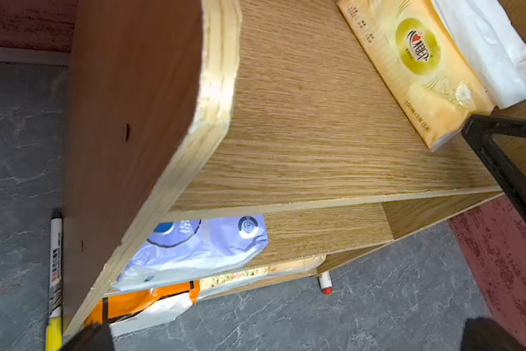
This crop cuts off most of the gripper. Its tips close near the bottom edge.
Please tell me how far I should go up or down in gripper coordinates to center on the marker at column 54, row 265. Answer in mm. The up/down move of the end effector in its own frame that lines it up with the marker at column 54, row 265 is 196 millimeters down.
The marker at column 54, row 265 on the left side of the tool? Yes
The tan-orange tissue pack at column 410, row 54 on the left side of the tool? No
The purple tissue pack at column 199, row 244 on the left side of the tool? Yes
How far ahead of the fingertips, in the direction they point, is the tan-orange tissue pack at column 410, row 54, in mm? Roughly 186 millimeters.
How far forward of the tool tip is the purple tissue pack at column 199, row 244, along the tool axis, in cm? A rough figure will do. 12 centimeters along the approach axis.
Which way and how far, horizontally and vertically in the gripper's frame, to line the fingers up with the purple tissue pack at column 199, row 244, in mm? Move the gripper 59 millimeters to the left and 83 millimeters down.
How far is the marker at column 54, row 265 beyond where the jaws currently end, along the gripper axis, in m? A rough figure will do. About 0.22 meters.
